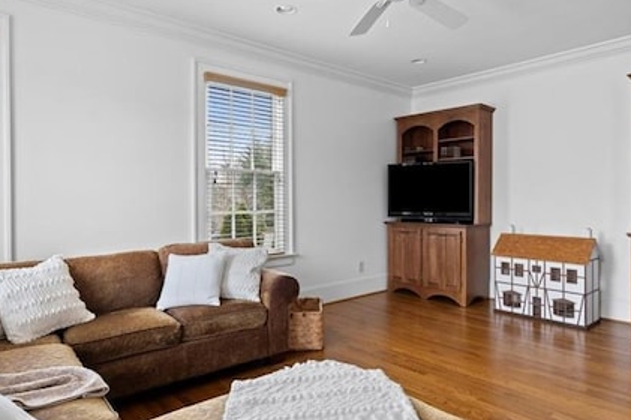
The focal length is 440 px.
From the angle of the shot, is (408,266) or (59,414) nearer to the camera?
(59,414)

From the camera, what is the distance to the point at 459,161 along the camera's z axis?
4.95m

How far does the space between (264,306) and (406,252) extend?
2.55m

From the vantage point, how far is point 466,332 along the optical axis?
3903 mm

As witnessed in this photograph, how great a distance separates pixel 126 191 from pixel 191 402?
5.91 feet

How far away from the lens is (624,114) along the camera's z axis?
3.95 m

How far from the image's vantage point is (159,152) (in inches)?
154

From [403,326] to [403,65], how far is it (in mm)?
2828

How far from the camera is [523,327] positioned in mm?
3980

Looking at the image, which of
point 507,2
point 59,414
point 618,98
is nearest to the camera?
point 59,414

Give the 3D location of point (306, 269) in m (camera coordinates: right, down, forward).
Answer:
(-0.08, 0.64, 4.88)

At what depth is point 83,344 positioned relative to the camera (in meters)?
2.65

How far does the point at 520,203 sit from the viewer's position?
189 inches

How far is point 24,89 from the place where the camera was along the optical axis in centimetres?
332

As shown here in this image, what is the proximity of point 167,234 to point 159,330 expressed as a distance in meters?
1.29

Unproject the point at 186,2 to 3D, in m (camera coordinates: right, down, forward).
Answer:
(-0.97, -1.60, 3.50)

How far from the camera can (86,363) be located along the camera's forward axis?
2664mm

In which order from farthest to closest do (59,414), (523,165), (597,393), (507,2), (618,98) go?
(523,165) → (618,98) → (507,2) → (597,393) → (59,414)

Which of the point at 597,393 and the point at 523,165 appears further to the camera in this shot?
the point at 523,165

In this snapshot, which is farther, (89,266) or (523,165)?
(523,165)

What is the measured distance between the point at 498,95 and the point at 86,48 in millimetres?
4138

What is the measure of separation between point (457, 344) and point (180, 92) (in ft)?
10.6

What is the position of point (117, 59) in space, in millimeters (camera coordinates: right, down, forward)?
(-1550, -1200, 3689)
